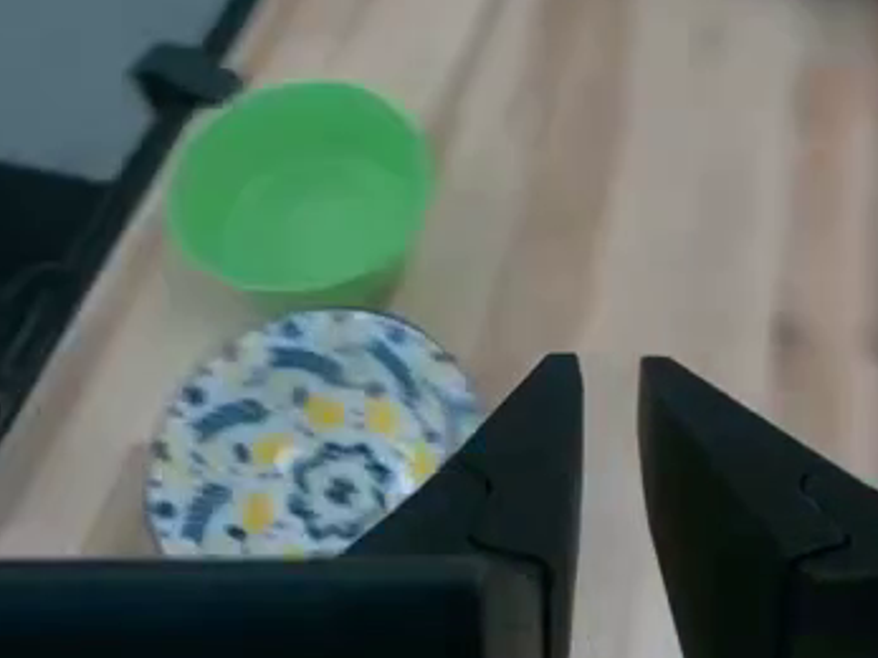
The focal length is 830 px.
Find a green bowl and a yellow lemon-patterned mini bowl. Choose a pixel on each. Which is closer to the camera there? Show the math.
Green bowl: pixel (299, 193), depth ~ 42.5 cm
Yellow lemon-patterned mini bowl: pixel (315, 421), depth ~ 34.9 cm
Depths: 34.9 < 42.5
Closer to the camera: yellow lemon-patterned mini bowl
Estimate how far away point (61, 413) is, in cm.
36.1
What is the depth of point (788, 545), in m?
0.061
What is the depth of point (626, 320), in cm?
39.5
